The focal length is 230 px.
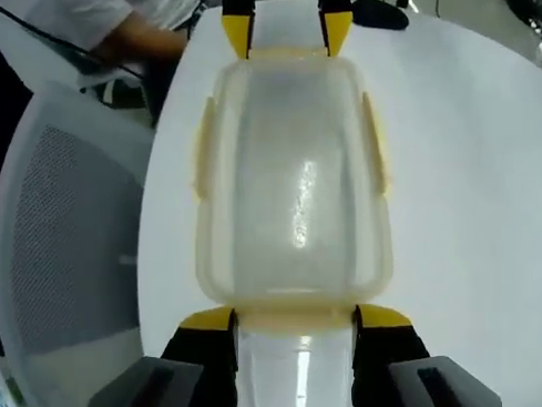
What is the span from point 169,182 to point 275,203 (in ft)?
0.453

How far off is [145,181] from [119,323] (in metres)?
0.178

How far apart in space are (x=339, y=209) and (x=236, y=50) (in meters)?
0.148

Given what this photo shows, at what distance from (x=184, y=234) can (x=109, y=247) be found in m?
0.099

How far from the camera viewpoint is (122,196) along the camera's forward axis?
237mm

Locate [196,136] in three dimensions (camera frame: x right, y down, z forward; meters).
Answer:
(-0.086, -0.075, 0.251)

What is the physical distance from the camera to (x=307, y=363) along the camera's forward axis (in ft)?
0.621

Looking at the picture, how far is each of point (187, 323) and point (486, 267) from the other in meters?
0.294

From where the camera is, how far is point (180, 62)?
0.285 m

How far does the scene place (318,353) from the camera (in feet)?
0.624

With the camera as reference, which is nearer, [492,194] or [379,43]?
[492,194]

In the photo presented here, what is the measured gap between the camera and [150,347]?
212 mm

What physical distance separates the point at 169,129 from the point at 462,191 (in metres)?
0.353

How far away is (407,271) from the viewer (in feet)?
0.635

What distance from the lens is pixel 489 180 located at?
0.193m

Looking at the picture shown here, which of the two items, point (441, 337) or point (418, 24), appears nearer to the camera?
point (441, 337)

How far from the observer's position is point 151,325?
21.7cm

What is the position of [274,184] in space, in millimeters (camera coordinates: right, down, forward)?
(2, -14, 179)

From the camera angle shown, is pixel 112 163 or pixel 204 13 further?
pixel 204 13

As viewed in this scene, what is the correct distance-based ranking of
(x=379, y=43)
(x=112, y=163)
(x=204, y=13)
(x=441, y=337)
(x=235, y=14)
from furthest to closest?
(x=204, y=13) → (x=379, y=43) → (x=112, y=163) → (x=441, y=337) → (x=235, y=14)

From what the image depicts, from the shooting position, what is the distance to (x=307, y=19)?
27.3 cm

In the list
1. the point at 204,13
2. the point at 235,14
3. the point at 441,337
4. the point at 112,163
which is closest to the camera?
the point at 235,14

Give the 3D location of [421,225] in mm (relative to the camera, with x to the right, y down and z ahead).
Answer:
(150, 24, 199)
